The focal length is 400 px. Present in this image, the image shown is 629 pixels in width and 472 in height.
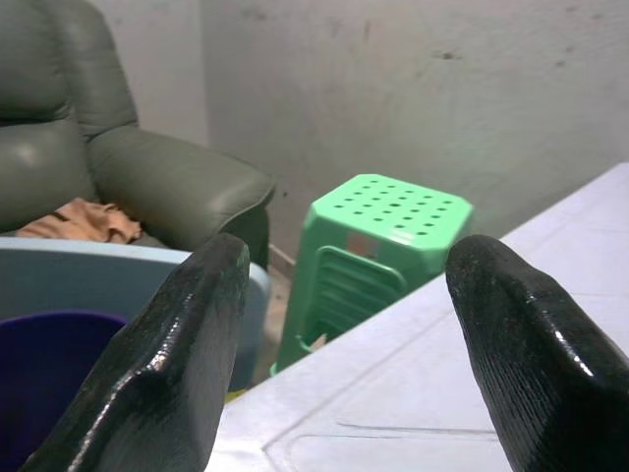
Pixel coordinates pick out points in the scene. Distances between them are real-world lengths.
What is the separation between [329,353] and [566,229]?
306 mm

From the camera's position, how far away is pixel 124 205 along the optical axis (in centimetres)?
87.9

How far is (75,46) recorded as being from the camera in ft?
3.197

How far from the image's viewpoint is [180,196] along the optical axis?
0.809 m

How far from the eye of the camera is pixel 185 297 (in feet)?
0.222

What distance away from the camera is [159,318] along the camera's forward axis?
0.210 feet

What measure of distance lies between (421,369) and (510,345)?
13.9cm

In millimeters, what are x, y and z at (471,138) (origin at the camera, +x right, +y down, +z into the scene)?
(327, -190, 818)

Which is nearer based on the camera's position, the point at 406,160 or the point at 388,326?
the point at 388,326

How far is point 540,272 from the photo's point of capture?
0.075m

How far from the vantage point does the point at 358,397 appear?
0.178 m

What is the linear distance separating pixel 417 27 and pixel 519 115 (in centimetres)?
28.1

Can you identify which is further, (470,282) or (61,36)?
(61,36)

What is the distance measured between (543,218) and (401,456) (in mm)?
333

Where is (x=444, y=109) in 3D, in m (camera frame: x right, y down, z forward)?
(0.278, -0.254, 0.835)

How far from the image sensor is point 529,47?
2.465ft

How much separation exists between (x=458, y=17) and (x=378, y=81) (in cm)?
20.4

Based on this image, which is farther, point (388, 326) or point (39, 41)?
point (39, 41)

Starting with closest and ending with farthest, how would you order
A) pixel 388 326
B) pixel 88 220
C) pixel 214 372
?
1. pixel 214 372
2. pixel 388 326
3. pixel 88 220

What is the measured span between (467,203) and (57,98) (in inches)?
38.03

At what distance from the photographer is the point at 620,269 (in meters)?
0.322

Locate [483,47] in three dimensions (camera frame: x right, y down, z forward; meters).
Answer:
(0.336, -0.361, 0.780)

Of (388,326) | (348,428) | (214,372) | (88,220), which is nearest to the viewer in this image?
(214,372)
